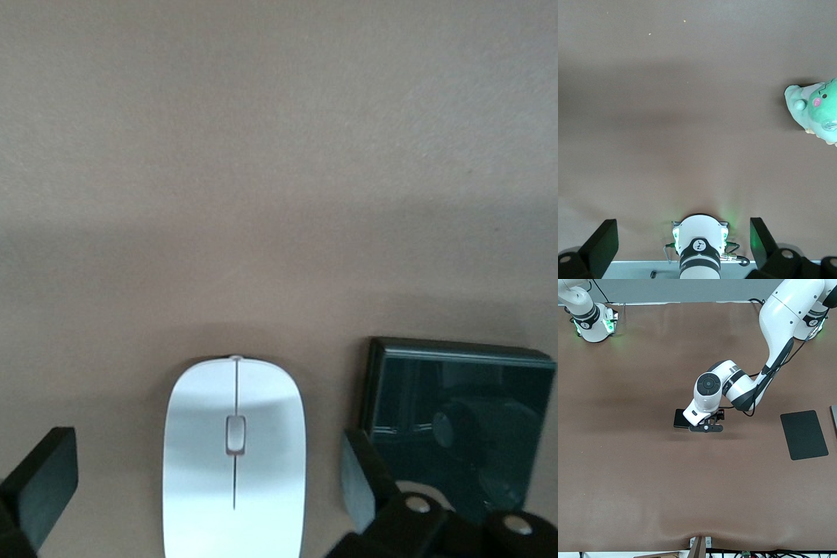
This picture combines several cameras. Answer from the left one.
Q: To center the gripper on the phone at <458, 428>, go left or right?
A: right
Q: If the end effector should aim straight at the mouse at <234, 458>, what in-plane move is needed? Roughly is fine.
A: right: 1 cm and down: 0 cm
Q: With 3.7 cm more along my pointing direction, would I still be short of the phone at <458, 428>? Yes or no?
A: no
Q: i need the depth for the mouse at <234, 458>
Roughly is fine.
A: 17 cm
